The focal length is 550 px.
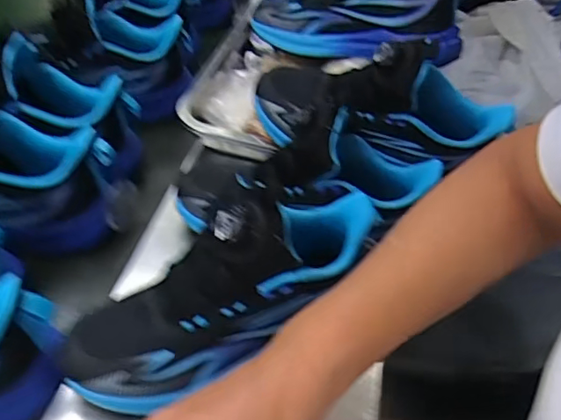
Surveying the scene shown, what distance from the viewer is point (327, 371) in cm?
26.8

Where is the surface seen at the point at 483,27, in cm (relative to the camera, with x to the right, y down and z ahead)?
(40.1, -36.1, 104.3)

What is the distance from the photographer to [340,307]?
0.288 m

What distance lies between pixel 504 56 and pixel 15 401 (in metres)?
0.944

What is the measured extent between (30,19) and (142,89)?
1.497 feet

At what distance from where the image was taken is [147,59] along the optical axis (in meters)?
0.644

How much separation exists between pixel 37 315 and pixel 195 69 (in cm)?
40.3

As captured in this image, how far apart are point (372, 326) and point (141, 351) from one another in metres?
0.193

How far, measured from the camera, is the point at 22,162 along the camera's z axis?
55.2 cm

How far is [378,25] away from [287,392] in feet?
1.450

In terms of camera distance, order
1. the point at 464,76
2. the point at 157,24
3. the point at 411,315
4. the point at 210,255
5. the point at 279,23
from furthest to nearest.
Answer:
the point at 464,76, the point at 157,24, the point at 279,23, the point at 210,255, the point at 411,315

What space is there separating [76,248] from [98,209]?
4.4 cm

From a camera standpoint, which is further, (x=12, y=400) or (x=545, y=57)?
(x=545, y=57)

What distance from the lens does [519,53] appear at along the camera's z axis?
1021 millimetres

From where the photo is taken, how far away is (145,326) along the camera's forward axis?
1.335 feet

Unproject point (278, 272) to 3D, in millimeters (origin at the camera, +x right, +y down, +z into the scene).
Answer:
(-1, 43, 392)

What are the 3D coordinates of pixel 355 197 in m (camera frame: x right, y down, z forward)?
(0.061, -0.010, 0.446)

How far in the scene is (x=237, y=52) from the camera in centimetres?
75.2

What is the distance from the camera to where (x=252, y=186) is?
41.1 centimetres

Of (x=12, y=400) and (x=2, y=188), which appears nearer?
(x=12, y=400)

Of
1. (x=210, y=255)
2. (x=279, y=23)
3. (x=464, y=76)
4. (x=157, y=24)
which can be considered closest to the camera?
(x=210, y=255)

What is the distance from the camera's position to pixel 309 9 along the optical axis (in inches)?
23.96
